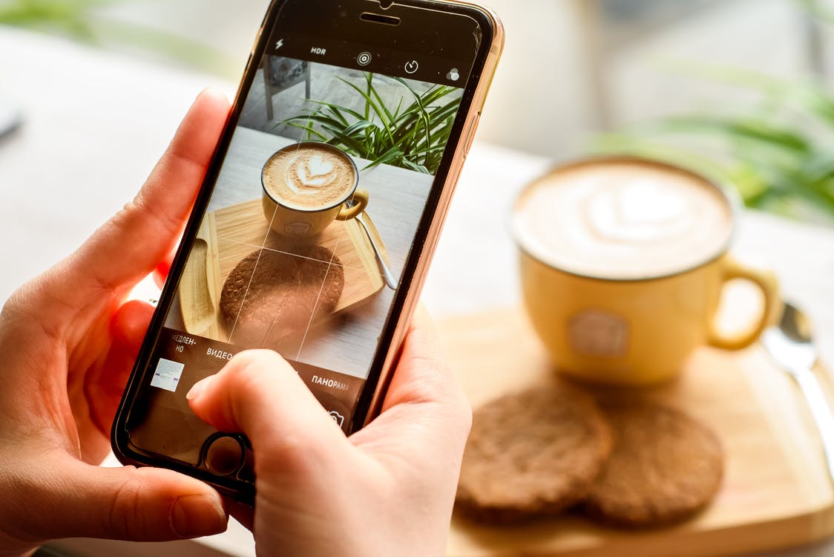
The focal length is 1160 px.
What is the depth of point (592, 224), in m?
0.512
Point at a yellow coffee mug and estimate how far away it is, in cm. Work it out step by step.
Position in the image: (636, 310)
Endpoints: (530, 318), (778, 301)
Size in pixels = sqrt((778 - 530)**2 + (318 - 301)**2) = 249 px
Real size ~ 10.7 cm
Distance = focal length * real size / size in pixels = 1160 * 10.7 / 249 = 49.8 cm
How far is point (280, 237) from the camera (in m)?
0.428
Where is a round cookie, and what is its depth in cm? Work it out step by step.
Position in the image: (531, 455)
Endpoints: (458, 503), (598, 410)
Size in pixels = sqrt((598 - 458)**2 + (503 - 410)**2) = 168 px
Real size ~ 7.1 cm
Distance = focal length * real size / size in pixels = 1160 * 7.1 / 168 = 49.0 cm
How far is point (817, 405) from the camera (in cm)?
50.6
